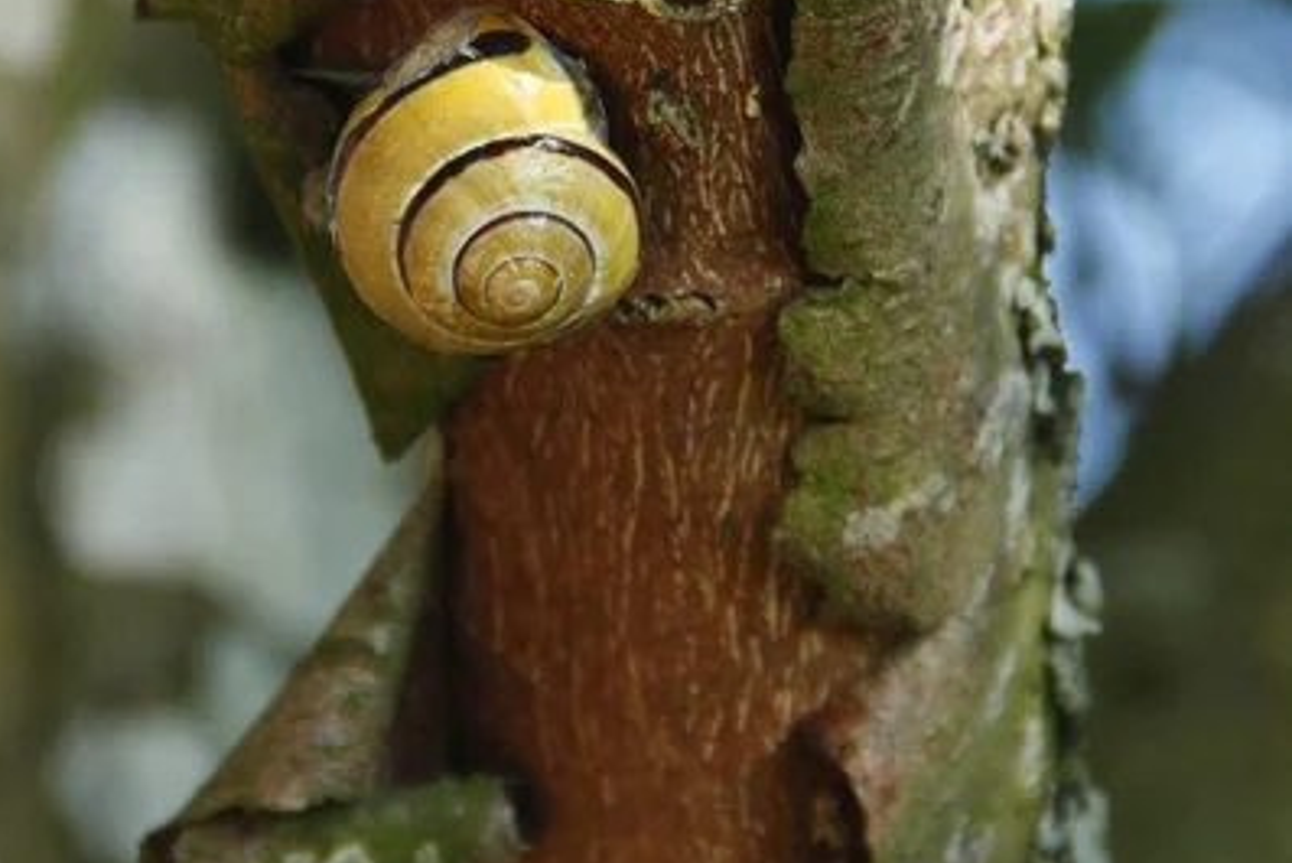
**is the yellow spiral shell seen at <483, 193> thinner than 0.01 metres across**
No

